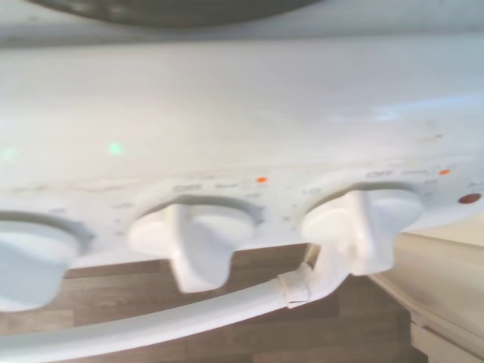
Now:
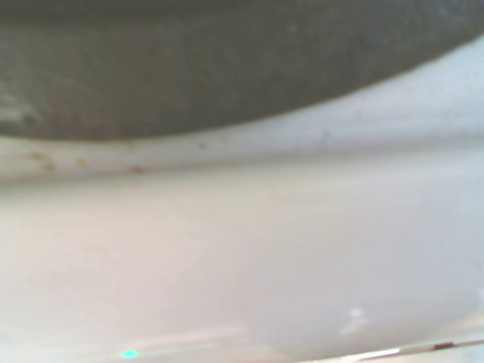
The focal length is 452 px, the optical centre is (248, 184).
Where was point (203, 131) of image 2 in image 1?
[215, 26]
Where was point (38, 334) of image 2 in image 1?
[139, 107]
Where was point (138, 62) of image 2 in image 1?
out of view
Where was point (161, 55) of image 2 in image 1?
out of view
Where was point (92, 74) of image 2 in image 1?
out of view
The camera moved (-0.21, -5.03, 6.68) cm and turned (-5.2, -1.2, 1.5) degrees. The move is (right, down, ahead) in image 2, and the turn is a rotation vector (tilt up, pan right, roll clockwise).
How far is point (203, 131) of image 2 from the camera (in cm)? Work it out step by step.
In image 1: (215, 26)
Lens distortion: small
Without the rotation = (215, 26) rotated by (5.2, 1.2, -1.5) degrees = (219, -21)
Shift in y = -21 − 131 = -152 px
Pixels from centre = -21 − 184 = -205 px
Depth = (focal length × move down − pixels from centre × move ahead) ÷ shift = (452 × (-5.03) − (-205) × 6.68) ÷ (-152) = (-2273.56 − (-1369.4)) ÷ (-152) = -904.16 ÷ (-152) = 5.9 cm
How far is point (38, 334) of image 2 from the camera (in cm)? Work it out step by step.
In image 1: (139, 107)
Lens distortion: small
Without the rotation = (139, 107) rotated by (5.2, 1.2, -1.5) degrees = (144, 67)
Shift in y = 67 − 334 = -267 px
Pixels from centre = 67 − 184 = -117 px
Depth = (focal length × move down − pixels from centre × move ahead) ÷ shift = (452 × (-5.03) − (-117) × 6.68) ÷ (-267) = (-2273.56 − (-781.56)) ÷ (-267) = -1492 ÷ (-267) = 5.6 cm
